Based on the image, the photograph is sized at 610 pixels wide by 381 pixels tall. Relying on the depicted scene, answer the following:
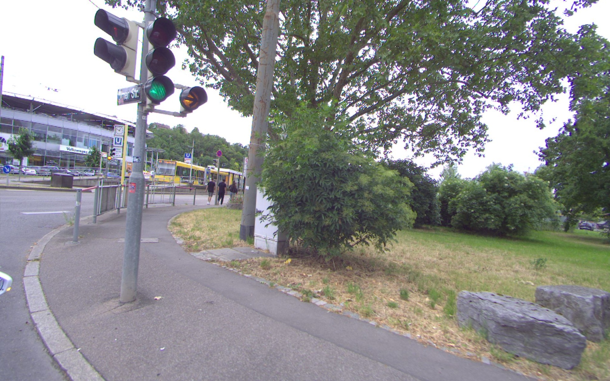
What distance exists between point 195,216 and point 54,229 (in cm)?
416

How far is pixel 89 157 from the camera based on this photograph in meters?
52.1

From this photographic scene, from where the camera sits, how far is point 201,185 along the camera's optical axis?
37.3 meters

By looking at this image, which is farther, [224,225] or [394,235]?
[224,225]

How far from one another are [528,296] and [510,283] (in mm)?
719

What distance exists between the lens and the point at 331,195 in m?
4.87

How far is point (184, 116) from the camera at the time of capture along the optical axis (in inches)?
144

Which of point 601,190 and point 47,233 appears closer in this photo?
point 47,233

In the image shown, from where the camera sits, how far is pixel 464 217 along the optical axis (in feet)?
61.4

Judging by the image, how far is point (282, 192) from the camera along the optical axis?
5.22m

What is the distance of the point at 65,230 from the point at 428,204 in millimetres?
16496

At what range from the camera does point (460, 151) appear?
18879 mm

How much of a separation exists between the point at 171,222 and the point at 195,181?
33924 millimetres

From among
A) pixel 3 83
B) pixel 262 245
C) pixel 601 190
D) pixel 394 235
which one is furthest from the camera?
pixel 3 83

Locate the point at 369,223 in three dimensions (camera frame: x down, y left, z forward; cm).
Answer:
(39, -106, 527)

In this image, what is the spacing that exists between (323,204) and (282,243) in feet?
5.17

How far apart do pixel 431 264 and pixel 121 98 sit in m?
6.91

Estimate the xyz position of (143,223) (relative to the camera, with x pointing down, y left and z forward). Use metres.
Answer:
(0.27, 1.86, 3.57)

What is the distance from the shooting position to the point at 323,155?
4.92 metres

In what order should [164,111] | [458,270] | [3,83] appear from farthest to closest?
[3,83] > [458,270] > [164,111]

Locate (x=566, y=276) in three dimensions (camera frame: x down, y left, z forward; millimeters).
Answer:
(1761, -6154, 7407)

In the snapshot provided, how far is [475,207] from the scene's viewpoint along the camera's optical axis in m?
18.0

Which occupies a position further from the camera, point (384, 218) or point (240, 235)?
point (240, 235)
